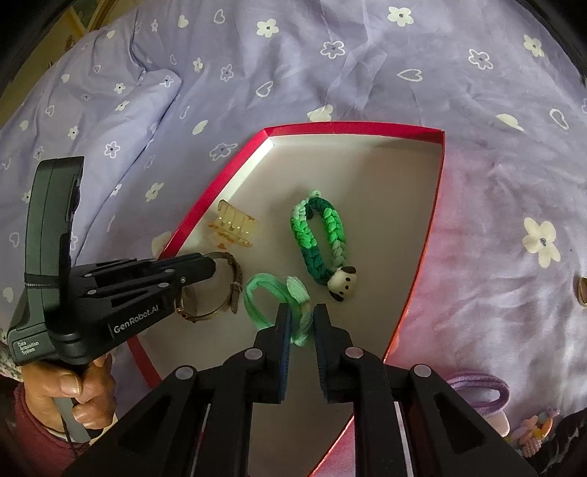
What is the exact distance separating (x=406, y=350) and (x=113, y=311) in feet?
0.511

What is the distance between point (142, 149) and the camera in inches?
17.69

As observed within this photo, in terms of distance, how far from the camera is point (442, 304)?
0.110m

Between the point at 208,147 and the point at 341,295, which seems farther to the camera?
the point at 208,147

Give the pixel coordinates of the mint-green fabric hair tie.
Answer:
(264, 290)

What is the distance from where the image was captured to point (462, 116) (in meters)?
0.157

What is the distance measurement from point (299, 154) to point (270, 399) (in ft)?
0.743

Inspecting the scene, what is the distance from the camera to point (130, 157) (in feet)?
1.386

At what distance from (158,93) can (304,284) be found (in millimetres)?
643

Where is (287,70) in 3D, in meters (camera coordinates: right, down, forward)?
(-0.017, -0.305, 0.289)

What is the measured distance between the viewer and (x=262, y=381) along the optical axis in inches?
2.63

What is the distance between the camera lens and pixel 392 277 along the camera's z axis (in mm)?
128

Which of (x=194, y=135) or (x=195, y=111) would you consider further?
(x=195, y=111)

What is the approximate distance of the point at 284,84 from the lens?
0.963 feet

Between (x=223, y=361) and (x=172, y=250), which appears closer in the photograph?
(x=223, y=361)

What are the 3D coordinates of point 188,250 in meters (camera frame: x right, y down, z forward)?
(-0.112, -0.001, 0.213)

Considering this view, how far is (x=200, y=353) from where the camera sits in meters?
0.152

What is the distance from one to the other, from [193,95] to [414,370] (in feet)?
2.025
